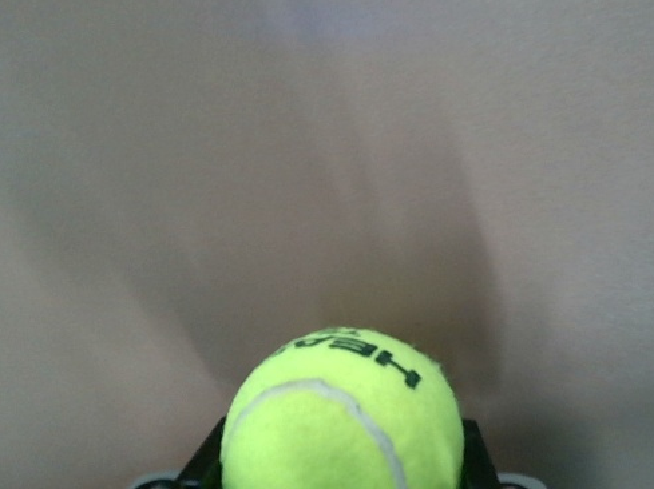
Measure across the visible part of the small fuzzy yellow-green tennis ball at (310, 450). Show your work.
Actual span: about 5.9 cm
Endpoints: (221, 450), (462, 450)
Span in pixels = 462 - 221 = 241 px
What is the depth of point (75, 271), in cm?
16.6
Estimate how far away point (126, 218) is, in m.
0.159
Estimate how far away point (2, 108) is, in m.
0.155
